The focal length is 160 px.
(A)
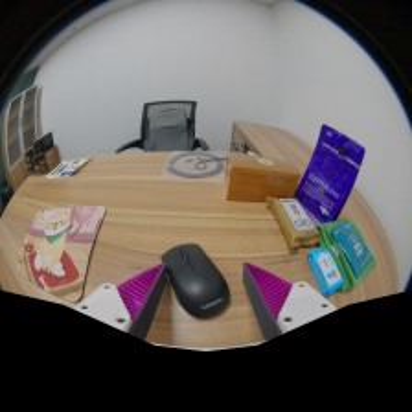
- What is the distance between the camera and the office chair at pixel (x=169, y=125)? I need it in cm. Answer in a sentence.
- That's 97.7 cm.
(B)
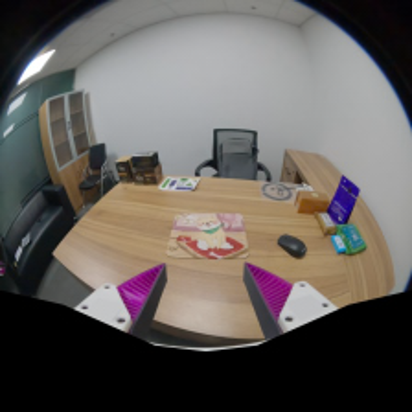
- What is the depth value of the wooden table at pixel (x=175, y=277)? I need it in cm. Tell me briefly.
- Maybe 41.8 cm.
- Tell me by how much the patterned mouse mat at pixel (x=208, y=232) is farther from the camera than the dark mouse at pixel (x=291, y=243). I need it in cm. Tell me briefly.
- Roughly 9.9 cm farther from the camera.
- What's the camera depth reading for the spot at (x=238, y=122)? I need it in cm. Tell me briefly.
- Looks like 163.8 cm.
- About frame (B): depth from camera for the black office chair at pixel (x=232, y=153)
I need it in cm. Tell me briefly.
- 134.6 cm or so.
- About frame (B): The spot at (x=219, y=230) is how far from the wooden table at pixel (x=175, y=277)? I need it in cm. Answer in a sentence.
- That's roughly 22.5 cm.
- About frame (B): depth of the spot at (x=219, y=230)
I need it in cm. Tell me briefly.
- About 55.9 cm.
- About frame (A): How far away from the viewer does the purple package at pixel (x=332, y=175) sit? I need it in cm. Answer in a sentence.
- The depth is 25.0 cm.
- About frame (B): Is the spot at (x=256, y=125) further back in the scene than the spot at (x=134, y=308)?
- yes
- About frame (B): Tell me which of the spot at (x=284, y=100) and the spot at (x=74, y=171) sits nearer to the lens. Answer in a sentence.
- That's the spot at (x=284, y=100).
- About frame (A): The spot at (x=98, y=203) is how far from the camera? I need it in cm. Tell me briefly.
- 29.4 cm, roughly.
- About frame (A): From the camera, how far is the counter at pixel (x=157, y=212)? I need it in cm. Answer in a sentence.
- The camera is 28.8 cm from the counter at pixel (x=157, y=212).
